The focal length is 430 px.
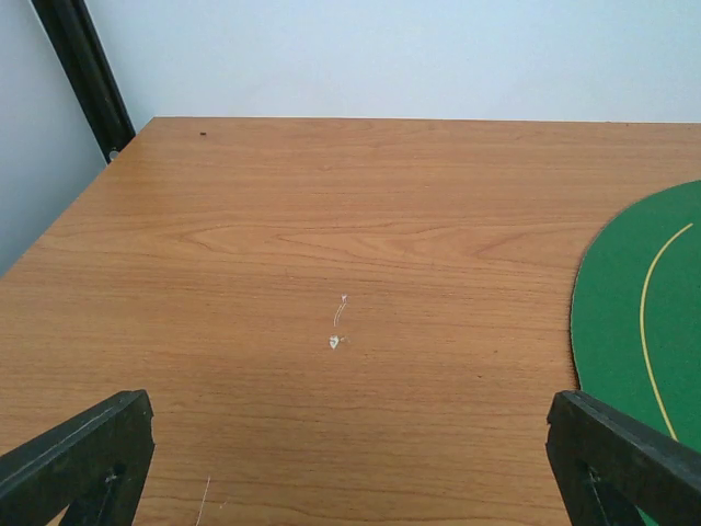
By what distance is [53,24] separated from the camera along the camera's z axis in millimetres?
362

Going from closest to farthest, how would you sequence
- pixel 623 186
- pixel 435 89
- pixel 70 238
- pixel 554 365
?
pixel 554 365, pixel 70 238, pixel 623 186, pixel 435 89

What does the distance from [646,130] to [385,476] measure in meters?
0.41

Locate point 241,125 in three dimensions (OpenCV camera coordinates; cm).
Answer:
(-10.6, -14.1, 43.2)

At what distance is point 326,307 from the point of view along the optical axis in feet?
0.82

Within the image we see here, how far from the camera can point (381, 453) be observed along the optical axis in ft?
0.61

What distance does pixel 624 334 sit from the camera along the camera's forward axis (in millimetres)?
228

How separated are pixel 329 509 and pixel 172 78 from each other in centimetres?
41.4

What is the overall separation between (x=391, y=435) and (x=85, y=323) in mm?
182

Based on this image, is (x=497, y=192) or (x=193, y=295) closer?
(x=193, y=295)

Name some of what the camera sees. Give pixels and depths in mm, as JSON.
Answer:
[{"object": "green felt mat", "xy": [646, 329], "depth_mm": 230}]

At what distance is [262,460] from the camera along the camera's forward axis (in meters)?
0.18

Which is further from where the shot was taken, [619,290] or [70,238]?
[70,238]

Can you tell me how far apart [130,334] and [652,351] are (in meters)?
0.28

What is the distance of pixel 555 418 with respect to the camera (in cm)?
9.3

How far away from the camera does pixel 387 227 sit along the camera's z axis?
303 mm

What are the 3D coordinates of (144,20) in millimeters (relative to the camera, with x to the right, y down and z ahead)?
(-184, -222, 385)

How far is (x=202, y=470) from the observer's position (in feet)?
0.59
